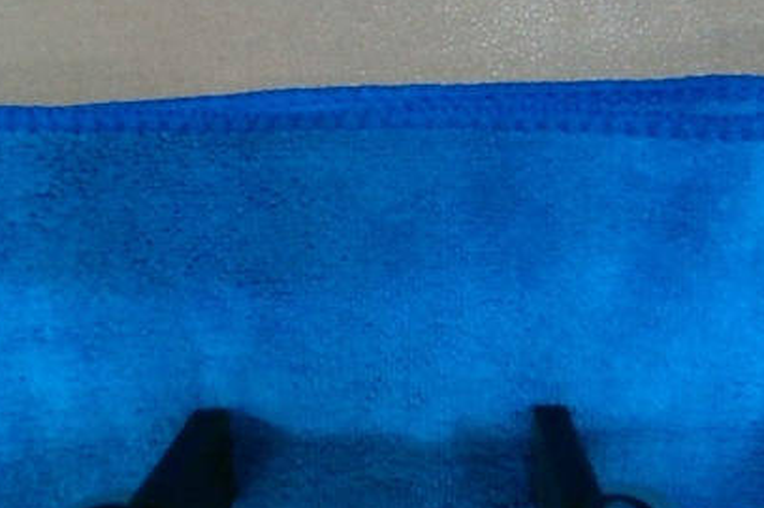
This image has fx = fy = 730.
Q: From the fingertips, how would one move along the gripper's axes to arrive at the towel @ x=757, y=275? Reply in plain English.
A: Travel 74 mm right, 43 mm up and 20 mm back.
